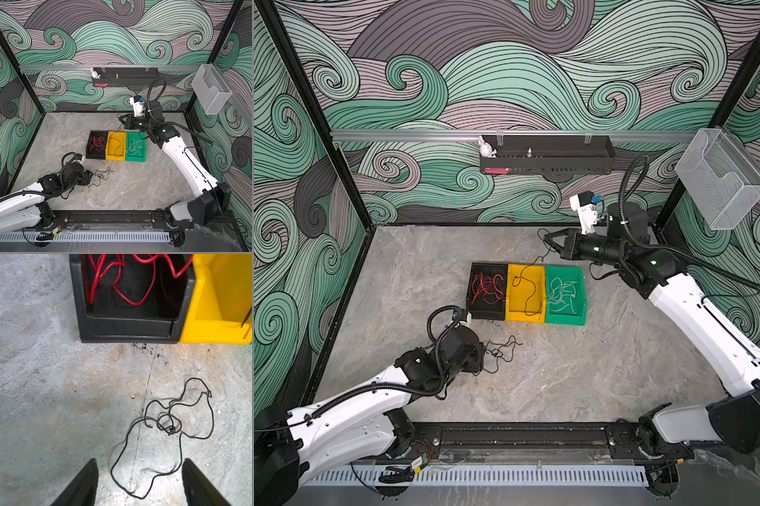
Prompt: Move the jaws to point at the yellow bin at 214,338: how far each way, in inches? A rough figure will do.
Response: Right by 4 in, then up by 2 in

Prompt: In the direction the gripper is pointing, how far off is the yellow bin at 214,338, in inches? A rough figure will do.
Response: 5 in

